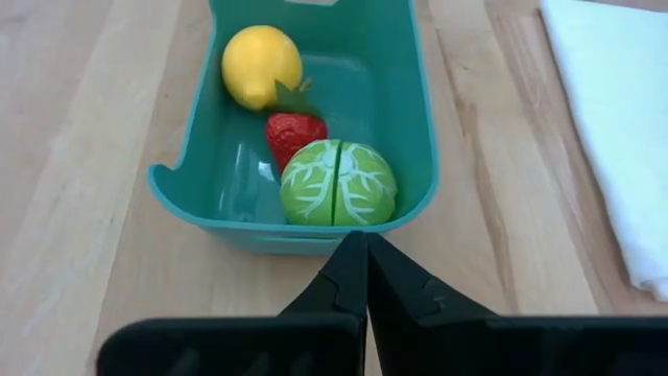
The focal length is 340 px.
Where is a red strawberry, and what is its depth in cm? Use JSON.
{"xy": [295, 130], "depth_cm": 16.0}
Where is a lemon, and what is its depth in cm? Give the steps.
Location: (261, 53)
Edges: (228, 88), (292, 41)
Apparent size = sqrt((292 - 228)^2 + (88 - 41)^2) = 79 px
Real size ≈ 4.1 cm
Depth = focal length * real size / apparent size = 340 * 4.1 / 79 = 17.6 cm
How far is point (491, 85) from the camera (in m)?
0.229
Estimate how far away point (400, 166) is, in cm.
15.8
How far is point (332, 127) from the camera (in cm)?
19.7
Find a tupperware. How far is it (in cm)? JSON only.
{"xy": [356, 37], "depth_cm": 20.7}
